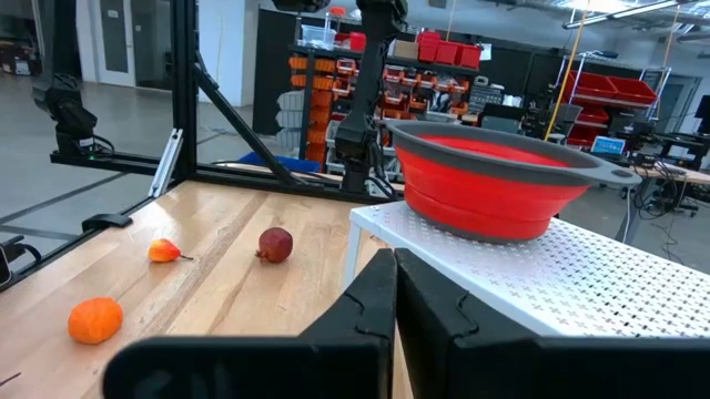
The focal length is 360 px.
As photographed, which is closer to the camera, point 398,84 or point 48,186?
point 398,84

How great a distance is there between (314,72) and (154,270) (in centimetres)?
236.2

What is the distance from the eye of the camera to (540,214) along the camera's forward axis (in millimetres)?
293

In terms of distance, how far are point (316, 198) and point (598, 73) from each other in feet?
17.44

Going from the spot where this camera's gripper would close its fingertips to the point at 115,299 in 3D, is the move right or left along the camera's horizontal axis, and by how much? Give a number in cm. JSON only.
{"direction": "left", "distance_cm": 27.0}

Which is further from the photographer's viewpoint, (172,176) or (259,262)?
(172,176)

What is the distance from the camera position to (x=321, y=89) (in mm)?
2594

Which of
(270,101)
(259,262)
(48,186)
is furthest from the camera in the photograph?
(270,101)

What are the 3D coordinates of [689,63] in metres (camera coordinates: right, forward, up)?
(4.122, 4.398, 1.703)

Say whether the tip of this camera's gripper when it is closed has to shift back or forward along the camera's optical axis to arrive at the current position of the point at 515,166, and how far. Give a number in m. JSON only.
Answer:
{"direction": "forward", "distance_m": 0.145}

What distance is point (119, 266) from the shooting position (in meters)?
0.44

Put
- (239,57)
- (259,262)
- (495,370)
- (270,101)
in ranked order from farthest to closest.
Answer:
(239,57) → (270,101) → (259,262) → (495,370)

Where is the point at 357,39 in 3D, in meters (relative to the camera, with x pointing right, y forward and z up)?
(0.007, 2.336, 1.059)

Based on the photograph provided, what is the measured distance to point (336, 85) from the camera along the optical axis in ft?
8.12

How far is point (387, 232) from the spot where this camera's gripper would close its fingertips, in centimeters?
20.9

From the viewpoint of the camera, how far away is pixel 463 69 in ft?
7.16

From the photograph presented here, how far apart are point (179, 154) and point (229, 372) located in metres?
0.79

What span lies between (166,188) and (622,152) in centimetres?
284.0

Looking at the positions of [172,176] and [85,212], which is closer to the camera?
[172,176]

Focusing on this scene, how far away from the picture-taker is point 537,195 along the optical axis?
273 mm

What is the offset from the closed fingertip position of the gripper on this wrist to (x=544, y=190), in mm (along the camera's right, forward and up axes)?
(131, 159, 27)

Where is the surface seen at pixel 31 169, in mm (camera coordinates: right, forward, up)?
(-2627, 2862, 259)

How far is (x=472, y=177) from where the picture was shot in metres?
0.27

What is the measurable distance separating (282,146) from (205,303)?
2.70m

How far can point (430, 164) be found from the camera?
290mm

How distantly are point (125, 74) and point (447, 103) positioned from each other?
5066mm

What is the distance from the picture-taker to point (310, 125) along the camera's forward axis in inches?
107.47
